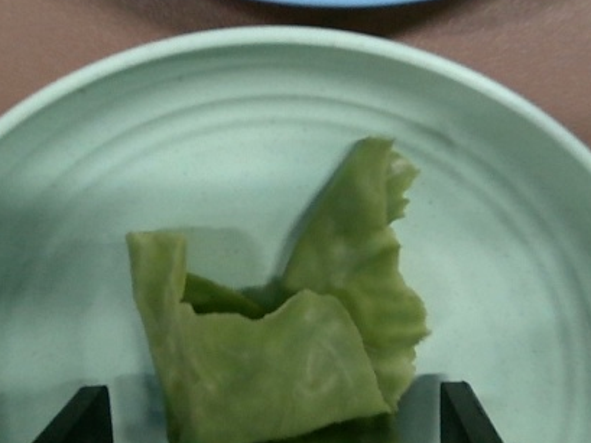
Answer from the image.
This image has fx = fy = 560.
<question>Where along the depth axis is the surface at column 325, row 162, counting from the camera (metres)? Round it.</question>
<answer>0.13 metres.</answer>
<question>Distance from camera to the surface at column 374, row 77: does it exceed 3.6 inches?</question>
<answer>Yes.</answer>
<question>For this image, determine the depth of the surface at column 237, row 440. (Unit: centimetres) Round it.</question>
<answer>13 centimetres.</answer>
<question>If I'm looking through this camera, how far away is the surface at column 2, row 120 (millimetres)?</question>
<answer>116 millimetres.</answer>
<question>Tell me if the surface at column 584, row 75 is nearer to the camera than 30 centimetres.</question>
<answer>Yes.</answer>
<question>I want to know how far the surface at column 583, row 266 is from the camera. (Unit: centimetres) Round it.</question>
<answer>13 centimetres.</answer>
